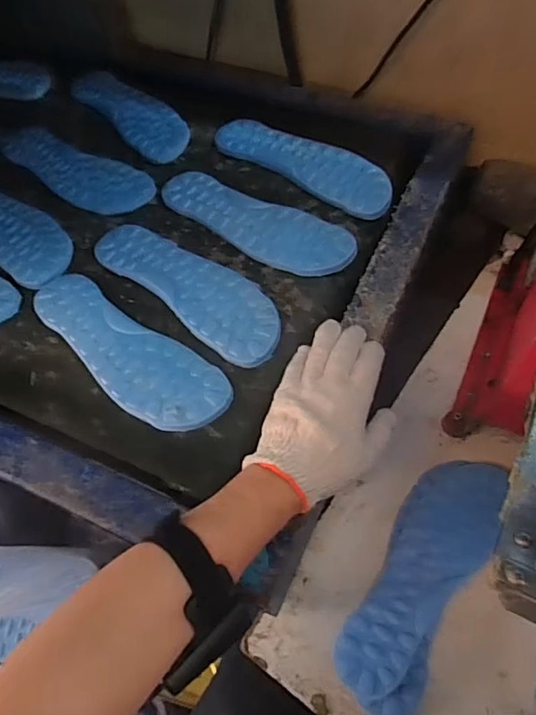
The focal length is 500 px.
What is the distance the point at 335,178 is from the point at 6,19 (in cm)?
53.6

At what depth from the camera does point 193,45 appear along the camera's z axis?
73.2 cm

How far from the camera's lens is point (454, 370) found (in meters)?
0.562

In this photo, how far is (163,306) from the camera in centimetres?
52.0

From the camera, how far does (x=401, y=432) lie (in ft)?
1.755

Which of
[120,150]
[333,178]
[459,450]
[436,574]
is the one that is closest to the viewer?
[436,574]

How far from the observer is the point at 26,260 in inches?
22.21

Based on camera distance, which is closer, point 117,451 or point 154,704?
point 117,451

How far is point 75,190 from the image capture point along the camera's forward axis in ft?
2.034

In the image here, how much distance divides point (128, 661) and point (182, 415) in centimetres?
21.4

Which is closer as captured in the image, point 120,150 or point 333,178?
point 333,178

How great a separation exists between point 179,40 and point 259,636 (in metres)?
0.774

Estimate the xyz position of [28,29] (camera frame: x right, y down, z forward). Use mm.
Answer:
(-338, -465, 743)

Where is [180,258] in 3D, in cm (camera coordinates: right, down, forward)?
(-9.2, -10.5, 54.4)

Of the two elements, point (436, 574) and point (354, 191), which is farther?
point (354, 191)

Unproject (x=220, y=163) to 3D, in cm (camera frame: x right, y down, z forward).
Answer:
(-5.8, -24.0, 63.2)

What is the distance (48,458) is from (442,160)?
1.722 feet

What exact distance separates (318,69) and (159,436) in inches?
21.26

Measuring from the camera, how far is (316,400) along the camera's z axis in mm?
394

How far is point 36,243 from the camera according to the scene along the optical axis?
0.575 metres

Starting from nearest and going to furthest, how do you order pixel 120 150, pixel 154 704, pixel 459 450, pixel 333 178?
pixel 459 450 < pixel 333 178 < pixel 120 150 < pixel 154 704

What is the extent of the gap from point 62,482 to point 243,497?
175mm

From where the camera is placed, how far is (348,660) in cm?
41.4
